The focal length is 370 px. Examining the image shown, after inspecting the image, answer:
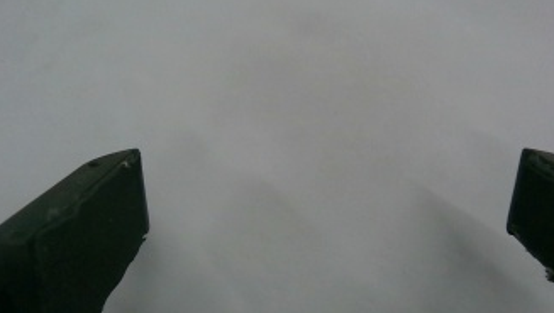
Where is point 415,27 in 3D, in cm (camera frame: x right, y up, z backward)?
(5.6, 5.2, -14.4)

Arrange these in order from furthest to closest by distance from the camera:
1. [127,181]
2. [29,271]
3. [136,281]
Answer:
[136,281], [127,181], [29,271]

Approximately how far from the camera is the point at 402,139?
4.92 inches

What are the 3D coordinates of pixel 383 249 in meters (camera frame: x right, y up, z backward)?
(0.033, -0.028, -0.112)

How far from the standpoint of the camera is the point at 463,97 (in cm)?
13.0

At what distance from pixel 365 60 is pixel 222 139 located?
6.2cm

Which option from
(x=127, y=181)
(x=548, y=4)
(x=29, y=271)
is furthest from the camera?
(x=548, y=4)

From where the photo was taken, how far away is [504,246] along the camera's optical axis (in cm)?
11.0

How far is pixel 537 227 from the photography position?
7.6 cm

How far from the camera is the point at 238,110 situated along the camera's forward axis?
0.440 ft

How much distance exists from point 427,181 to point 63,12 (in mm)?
163

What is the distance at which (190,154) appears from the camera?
12.8 cm

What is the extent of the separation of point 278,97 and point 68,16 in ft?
0.330

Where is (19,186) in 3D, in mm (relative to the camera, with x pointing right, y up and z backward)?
(-87, -10, -128)

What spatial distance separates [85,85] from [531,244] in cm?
15.1

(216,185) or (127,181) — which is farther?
(216,185)

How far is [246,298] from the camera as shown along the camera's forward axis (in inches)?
4.29

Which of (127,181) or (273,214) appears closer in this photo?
(127,181)

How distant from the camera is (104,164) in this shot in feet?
0.265

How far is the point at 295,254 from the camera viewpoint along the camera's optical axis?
0.370 ft

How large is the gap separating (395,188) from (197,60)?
0.089 m

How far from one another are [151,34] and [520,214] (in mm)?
142

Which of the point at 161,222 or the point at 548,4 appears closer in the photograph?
the point at 161,222
